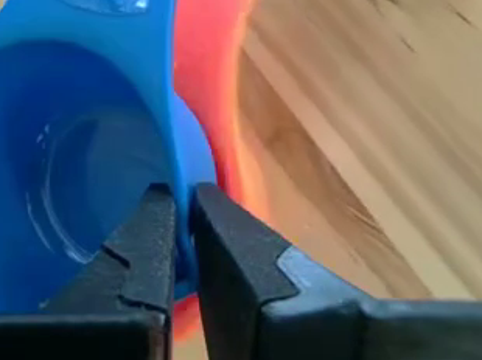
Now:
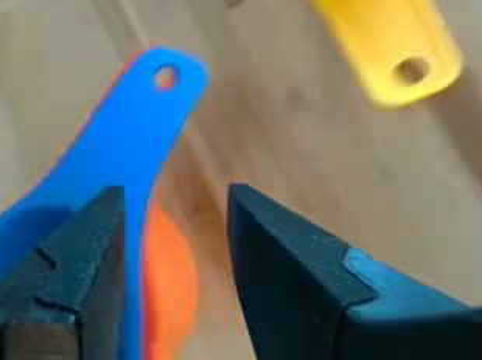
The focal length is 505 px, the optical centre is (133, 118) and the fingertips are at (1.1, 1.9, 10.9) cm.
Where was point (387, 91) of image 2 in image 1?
out of view
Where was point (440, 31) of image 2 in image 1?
out of view
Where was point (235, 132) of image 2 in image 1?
[313, 44]
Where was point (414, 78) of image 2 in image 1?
out of view
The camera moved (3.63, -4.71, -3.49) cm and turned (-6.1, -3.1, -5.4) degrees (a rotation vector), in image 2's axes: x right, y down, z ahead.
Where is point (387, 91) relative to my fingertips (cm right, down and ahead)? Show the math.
Match in image 1: out of view, so can't triangulate
Depth ≈ 17.7 cm
Right of the camera = (x - centre x) · depth / focal length = (387 - 133) · 17.7 / 505 = 8.9 cm
Down from the camera = (y - centre y) · depth / focal length = (91 - 118) · 17.7 / 505 = -0.9 cm
Offset = (right, down, depth) - fingertips = (8.9, -0.9, 17.7) - (1.1, 1.9, 10.9) = (7.8, -2.8, 6.8) cm
Between the fingers? no
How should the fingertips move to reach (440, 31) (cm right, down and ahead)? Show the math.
Match in image 1: out of view, so can't triangulate
Depth ≈ 17.6 cm
Right of the camera = (x - centre x) · depth / focal length = (440 - 133) · 17.6 / 505 = 10.7 cm
Down from the camera = (y - centre y) · depth / focal length = (31 - 118) · 17.6 / 505 = -3.0 cm
Offset = (right, down, depth) - fingertips = (10.7, -3.0, 17.6) - (1.1, 1.9, 10.9) = (9.6, -4.9, 6.7) cm
Between the fingers? no
